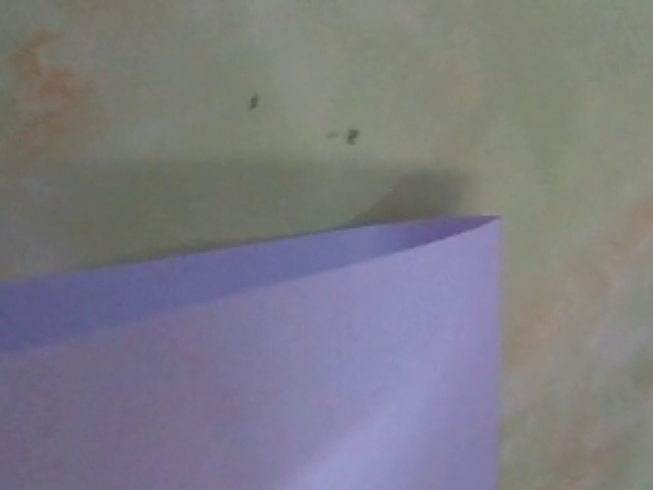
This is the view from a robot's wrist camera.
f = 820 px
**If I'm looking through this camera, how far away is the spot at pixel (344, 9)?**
approximately 0.123 meters

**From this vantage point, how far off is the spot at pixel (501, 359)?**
approximately 0.151 meters

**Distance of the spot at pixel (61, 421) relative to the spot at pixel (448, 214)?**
approximately 0.069 meters

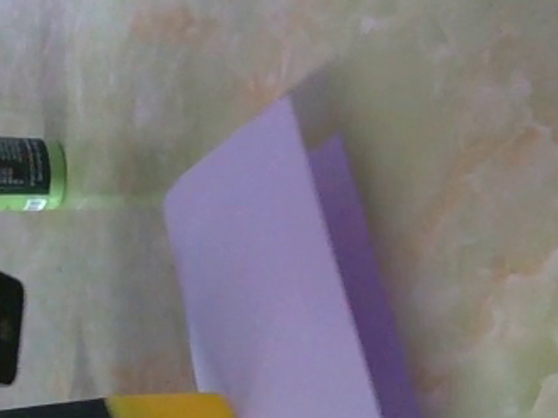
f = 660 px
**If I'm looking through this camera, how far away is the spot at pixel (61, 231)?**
approximately 0.486 meters

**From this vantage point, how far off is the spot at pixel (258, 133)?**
approximately 0.231 meters

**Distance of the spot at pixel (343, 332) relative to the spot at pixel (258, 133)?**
approximately 0.078 meters

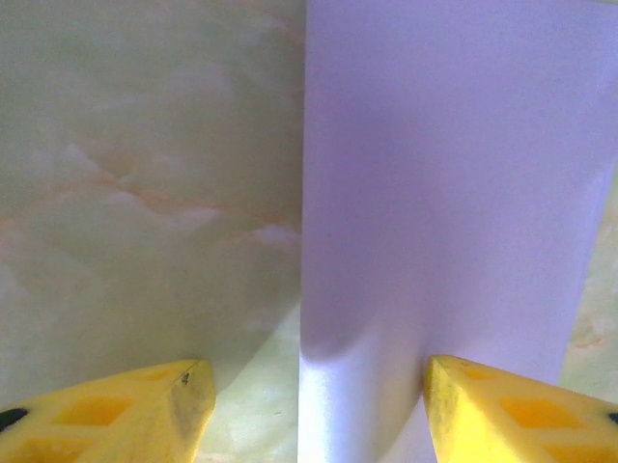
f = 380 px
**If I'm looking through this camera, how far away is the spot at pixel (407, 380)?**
approximately 0.100 meters

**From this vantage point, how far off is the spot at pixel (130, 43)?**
approximately 0.069 meters

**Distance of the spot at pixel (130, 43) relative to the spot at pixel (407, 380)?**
approximately 0.099 meters

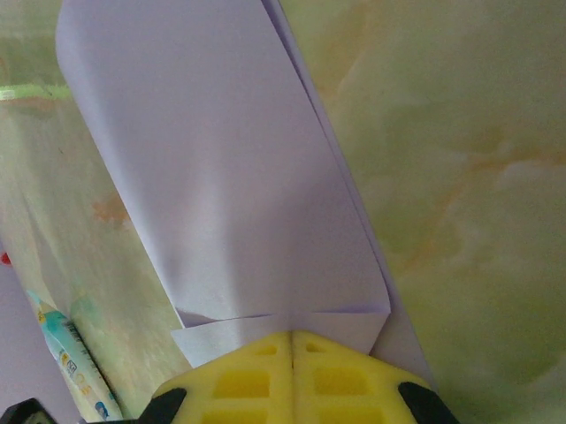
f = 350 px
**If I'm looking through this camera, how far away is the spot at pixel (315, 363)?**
approximately 0.072 meters

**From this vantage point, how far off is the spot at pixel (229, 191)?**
approximately 0.091 meters

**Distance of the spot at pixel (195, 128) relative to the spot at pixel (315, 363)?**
approximately 0.065 meters

